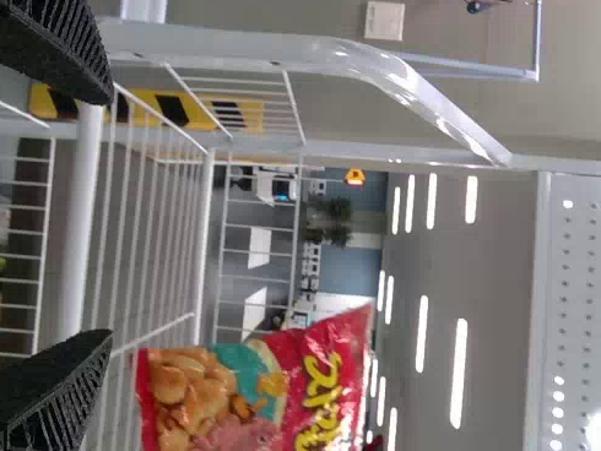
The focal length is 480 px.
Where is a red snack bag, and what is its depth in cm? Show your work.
Position in the image: (256, 413)
Edge pixels: (143, 435), (364, 392)
Size in the image = √((364 - 143)² + (435 - 392)²) = 225 px
Actual size ≈ 20.4 cm
Distance = focal length · actual size / size in the image = 480 · 20.4 / 225 = 43.5 cm
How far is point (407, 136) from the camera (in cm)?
153.2
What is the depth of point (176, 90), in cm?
157.2
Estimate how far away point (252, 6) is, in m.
1.570
